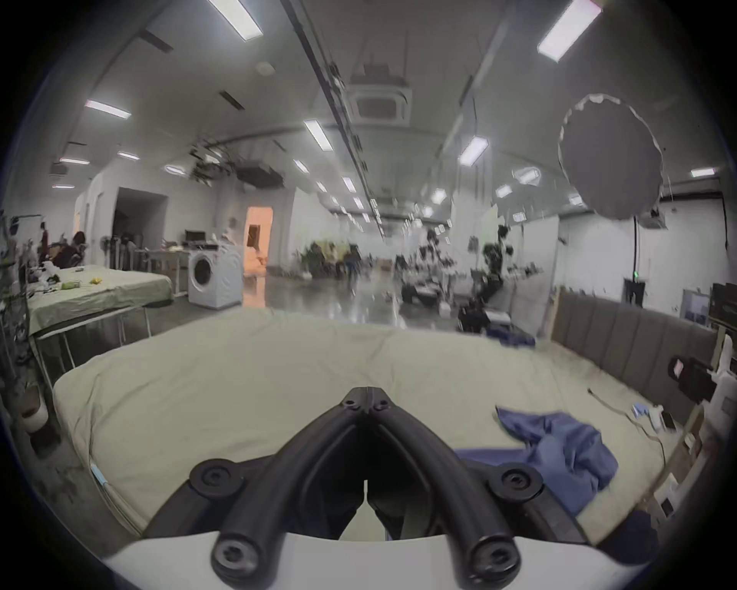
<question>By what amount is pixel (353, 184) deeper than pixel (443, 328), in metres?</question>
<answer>The gap is 4.20 meters.</answer>
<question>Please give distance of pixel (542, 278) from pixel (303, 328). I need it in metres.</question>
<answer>That's roughly 3.20 meters.</answer>
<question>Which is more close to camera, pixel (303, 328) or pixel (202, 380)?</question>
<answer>Pixel (202, 380) is in front.</answer>
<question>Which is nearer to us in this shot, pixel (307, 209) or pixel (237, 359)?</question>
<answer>Going with pixel (237, 359).</answer>
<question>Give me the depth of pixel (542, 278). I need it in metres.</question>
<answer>Looks like 2.48 meters.</answer>
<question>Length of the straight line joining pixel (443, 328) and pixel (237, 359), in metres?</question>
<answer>2.82 meters or so.</answer>
